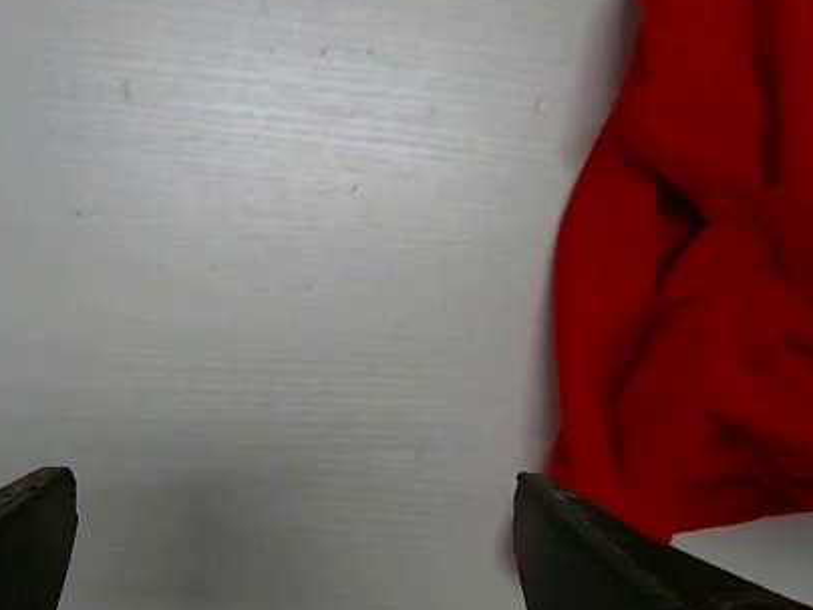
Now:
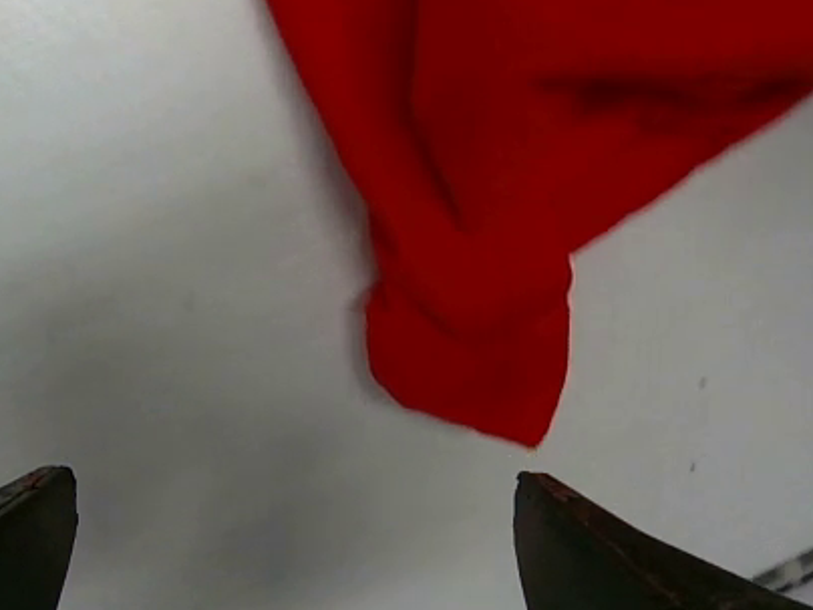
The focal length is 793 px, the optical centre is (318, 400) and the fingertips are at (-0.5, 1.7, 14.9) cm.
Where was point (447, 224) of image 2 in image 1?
[614, 474]
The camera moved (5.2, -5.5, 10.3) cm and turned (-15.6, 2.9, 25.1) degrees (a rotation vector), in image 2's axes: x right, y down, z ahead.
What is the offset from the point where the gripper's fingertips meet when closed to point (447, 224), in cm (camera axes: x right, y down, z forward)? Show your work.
Match in image 1: (614, 474)
Lens distortion: small
Corrected for the turn = (614, 474) rotated by (15.6, -2.9, -25.1) degrees = (535, 136)
Disparity in x = 535 - 447 = 88 px
Pixels from centre = 535 - 318 = 217 px
Depth = (focal length · move right - pixels from centre · move ahead) / disparity = (793 · 5.2 - 217 · 10.3) / 88 = (4123.6 - 2235.1) / 88 = 1888.5 / 88 = 21.5 cm
Right of the camera = (x - centre x) · depth / focal length = (447 - 318) · 21.5 / 793 = 3.5 cm
Down from the camera = (y - centre y) · depth / focal length = (224 - 400) · 21.5 / 793 = -4.8 cm
From the fingertips = (right, down, depth) - fingertips = (3.5, -4.8, 21.5) - (-0.5, 1.7, 14.9) = (4.0, -6.5, 6.6) cm
If I closed now, would that point be between the fingertips? no
